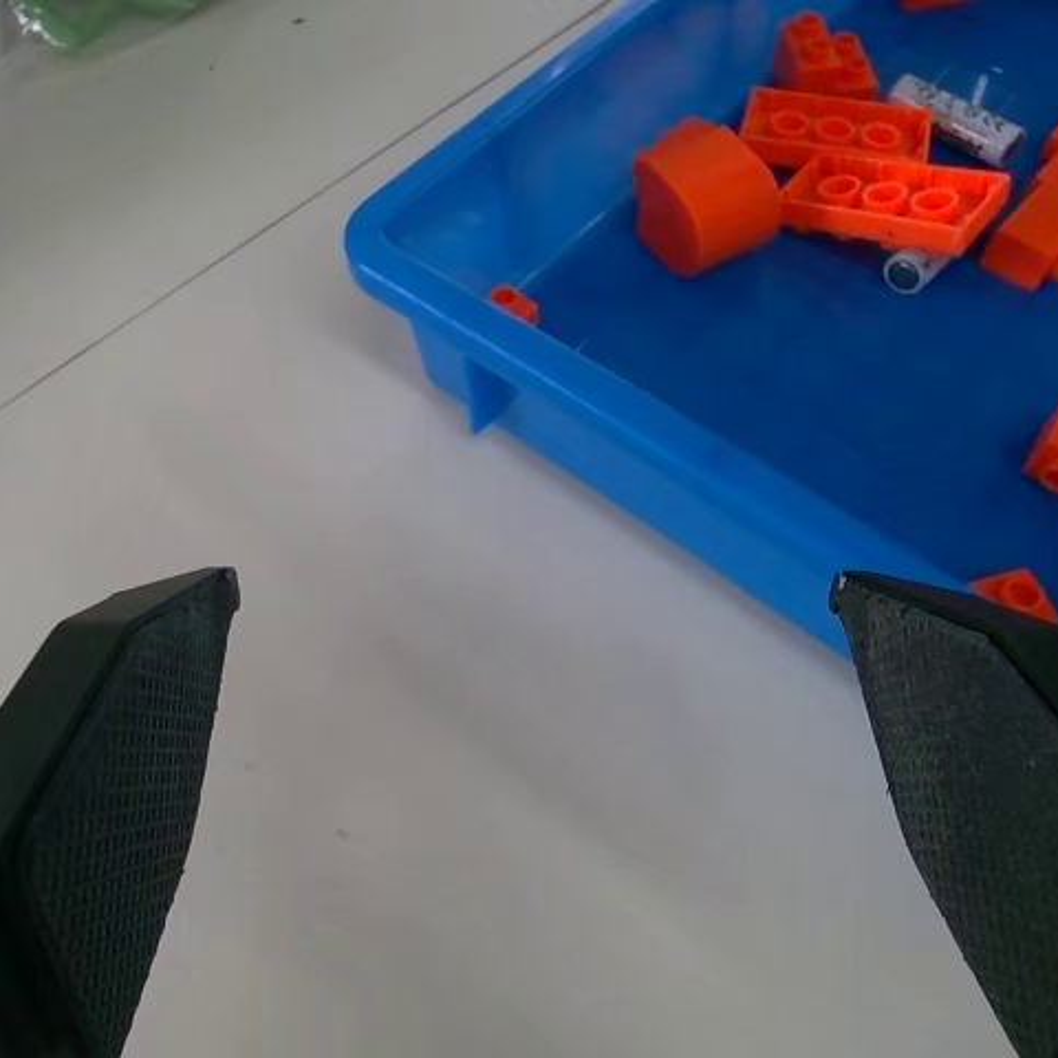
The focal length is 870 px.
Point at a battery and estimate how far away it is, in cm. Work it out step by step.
Location: (957, 117)
Opposite edges: (892, 86), (1009, 148)
Span in pixels = sqrt((1009 - 892)^2 + (148 - 86)^2) = 132 px
True span ≈ 4.4 cm
Depth = focal length * true span / span in pixels = 870 * 4.4 / 132 = 29.0 cm
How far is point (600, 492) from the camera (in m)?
0.24
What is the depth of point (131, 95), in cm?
36.3
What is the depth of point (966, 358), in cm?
25.0
